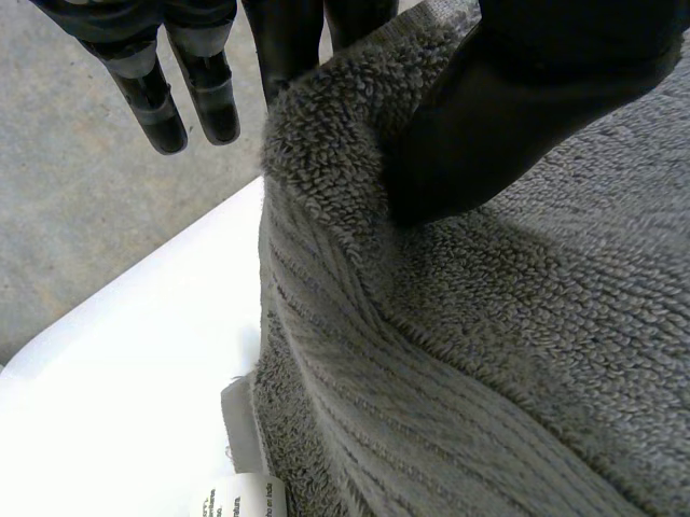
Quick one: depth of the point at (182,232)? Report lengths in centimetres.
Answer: 56.8 centimetres.
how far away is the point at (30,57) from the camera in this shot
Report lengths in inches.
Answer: 17.8 inches.
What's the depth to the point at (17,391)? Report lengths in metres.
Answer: 0.415 metres.
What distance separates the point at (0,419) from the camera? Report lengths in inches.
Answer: 15.2 inches.
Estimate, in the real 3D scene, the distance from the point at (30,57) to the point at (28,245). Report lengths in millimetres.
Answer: 210 millimetres.
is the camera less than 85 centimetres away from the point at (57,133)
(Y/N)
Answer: Y.
